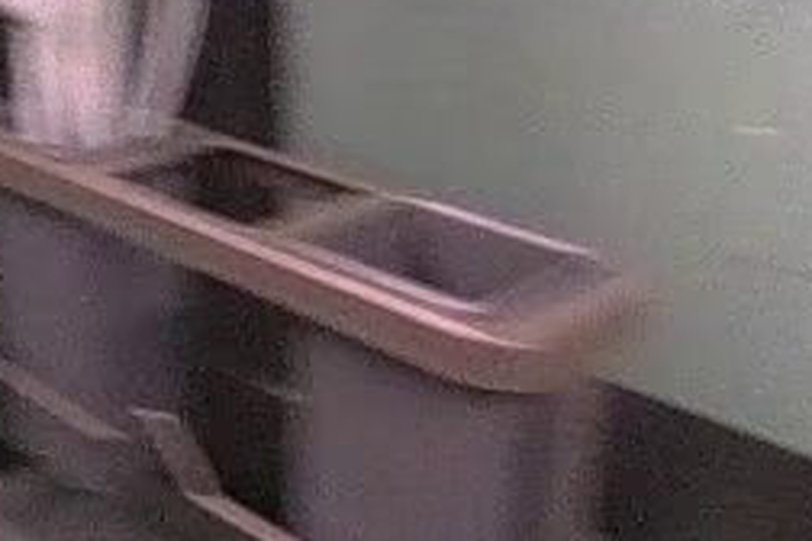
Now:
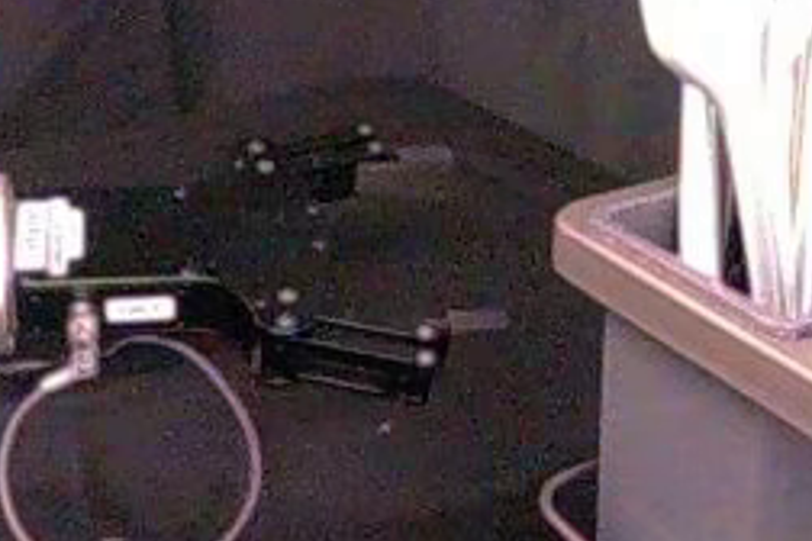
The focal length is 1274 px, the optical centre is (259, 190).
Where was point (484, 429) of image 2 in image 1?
out of view
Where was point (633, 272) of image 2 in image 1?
out of view
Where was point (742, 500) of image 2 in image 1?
[69, 286]
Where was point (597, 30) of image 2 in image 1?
hidden
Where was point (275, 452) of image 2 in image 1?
out of view
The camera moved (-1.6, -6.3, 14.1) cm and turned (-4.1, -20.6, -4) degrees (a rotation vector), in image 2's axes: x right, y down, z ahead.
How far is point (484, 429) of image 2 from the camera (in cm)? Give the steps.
Match in image 1: out of view, so can't triangulate
Estimated depth ≈ 49.2 cm
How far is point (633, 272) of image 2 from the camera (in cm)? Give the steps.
Match in image 1: out of view, so can't triangulate
Estimated depth ≈ 27.3 cm
